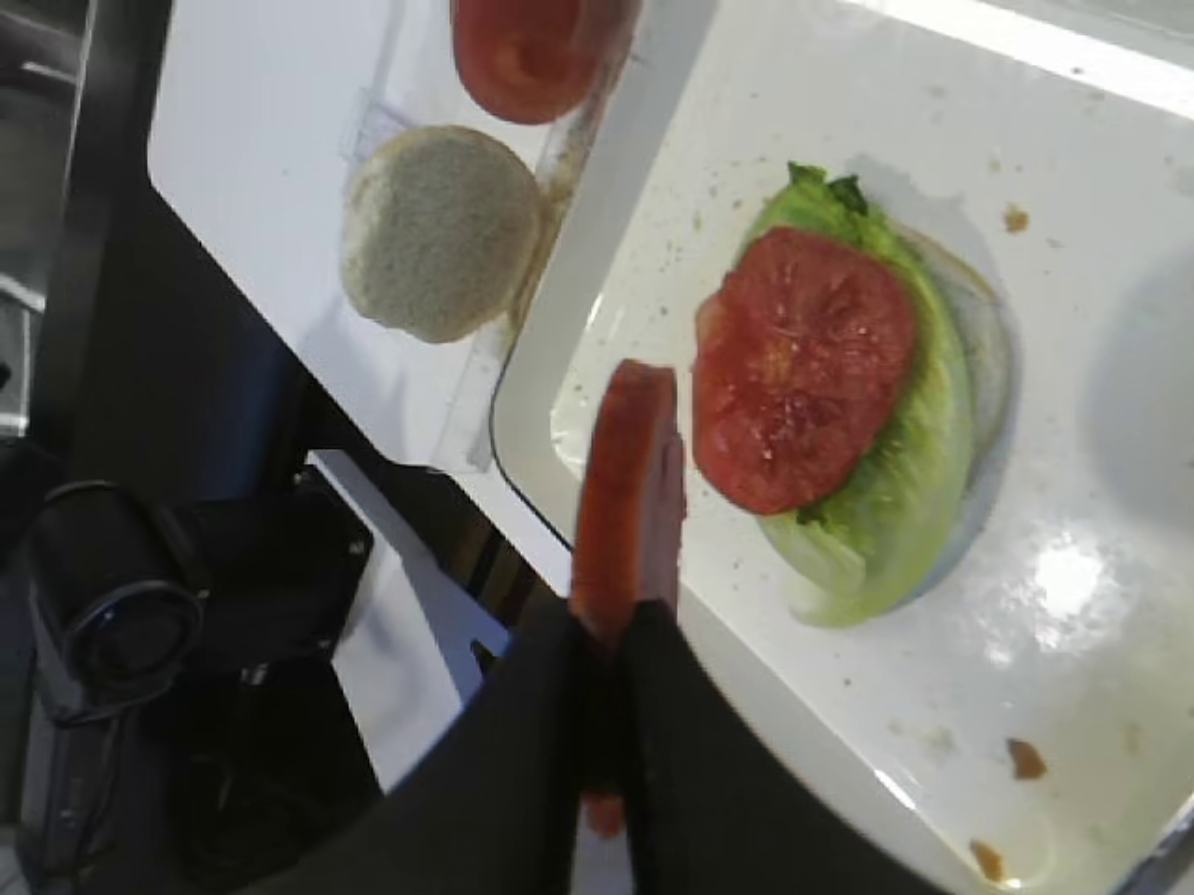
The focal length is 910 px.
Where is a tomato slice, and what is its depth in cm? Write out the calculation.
Pixel: (806, 334)
Opposite edges: (715, 486), (865, 254)
Apparent size = √((865 − 715)² + (486 − 254)²) = 276 px
Physical size ≈ 7.9 cm
Depth = focal length × physical size / apparent size = 910 × 7.9 / 276 = 26.0 cm
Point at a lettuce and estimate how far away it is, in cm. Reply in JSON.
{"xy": [868, 541], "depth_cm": 25.6}
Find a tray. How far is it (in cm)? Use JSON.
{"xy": [972, 112], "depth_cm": 25.5}
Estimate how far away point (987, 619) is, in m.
0.25
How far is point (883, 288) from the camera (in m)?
0.24
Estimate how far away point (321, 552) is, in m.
0.52
